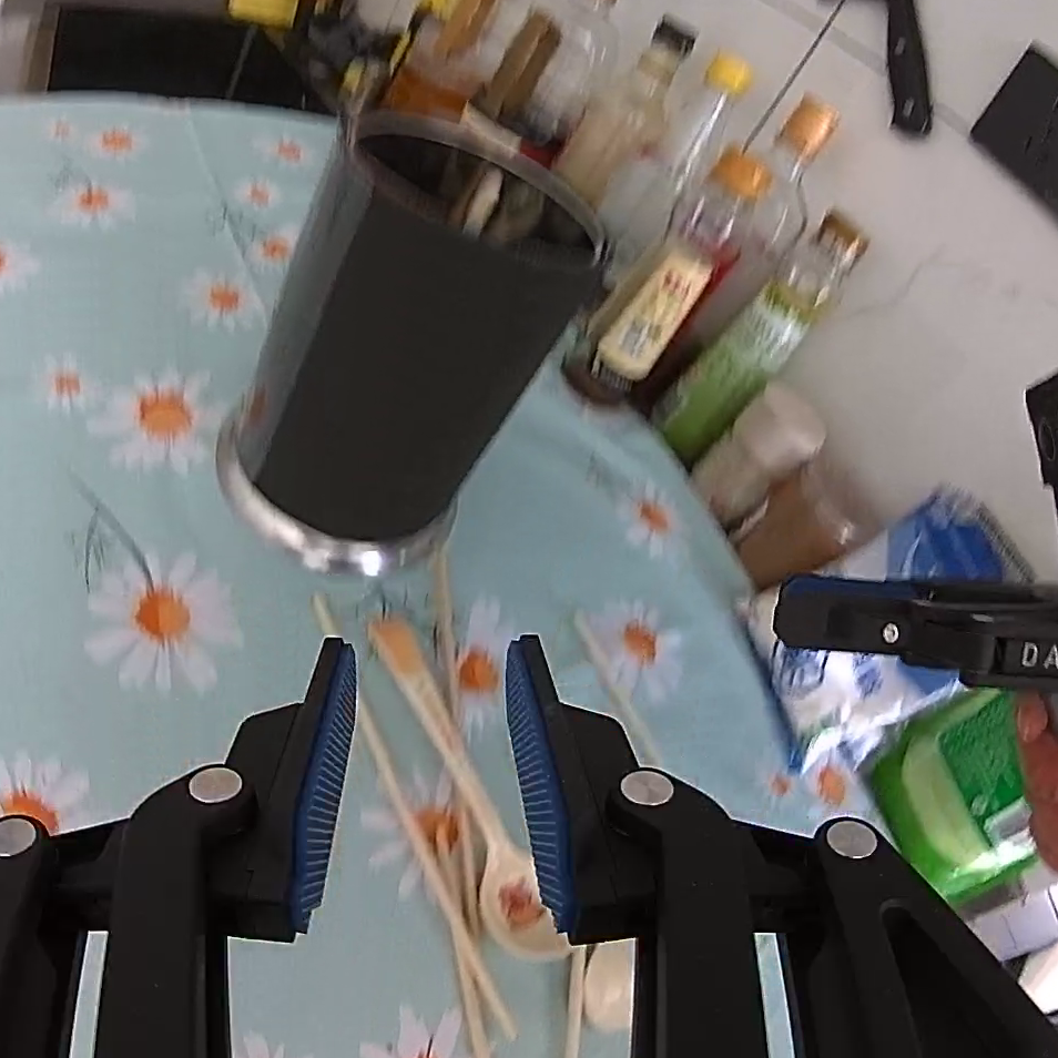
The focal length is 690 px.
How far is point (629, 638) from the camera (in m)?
0.343
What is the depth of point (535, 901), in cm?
23.1
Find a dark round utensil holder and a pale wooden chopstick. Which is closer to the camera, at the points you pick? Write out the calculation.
Dark round utensil holder: pixel (409, 328), depth ≈ 21.5 cm
Pale wooden chopstick: pixel (323, 614), depth ≈ 28.1 cm
Depths: 21.5 < 28.1
Answer: dark round utensil holder
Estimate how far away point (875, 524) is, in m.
0.369
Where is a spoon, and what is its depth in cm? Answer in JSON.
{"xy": [515, 914], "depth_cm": 22.5}
